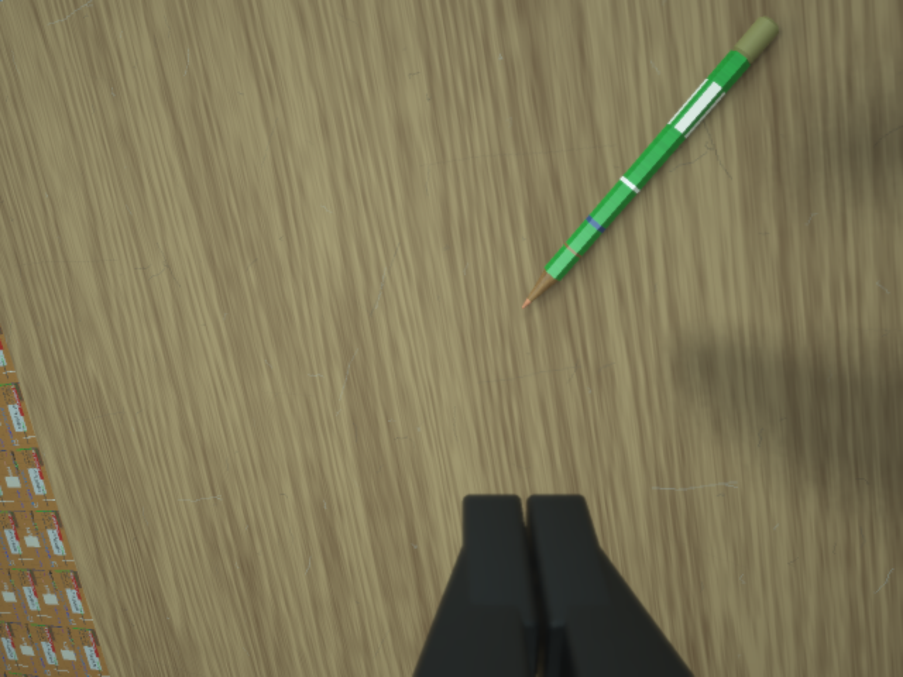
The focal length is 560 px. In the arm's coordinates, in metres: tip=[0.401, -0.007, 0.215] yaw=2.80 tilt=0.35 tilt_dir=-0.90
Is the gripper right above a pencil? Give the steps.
Pencil: at (658, 151)
Where the gripper would land: (590, 355)
Gap right in the image: about 0.021 m
Gap up in the image: about 0.076 m
Image right, in the arm's axes = (cos(yaw), sin(yaw)) = (cos(2.80), sin(2.80)) = (-0.942, 0.335)
Image up, in the arm's axes = (-sin(yaw), cos(yaw)) = (-0.335, -0.942)
Move = gap right * image right + gap up * image up = 0.021 * (-0.942, 0.335) + 0.076 * (-0.335, -0.942) = (-0.045, -0.065) m
Goal = tip + move = (0.401, -0.007) + (-0.045, -0.065) = (0.356, -0.072) m
Length of the move = sqrt((-0.045)^2 + (-0.065)^2) = 0.079 m
Lined up (within 0.02 m)? 0.079 >= 0.02, so no
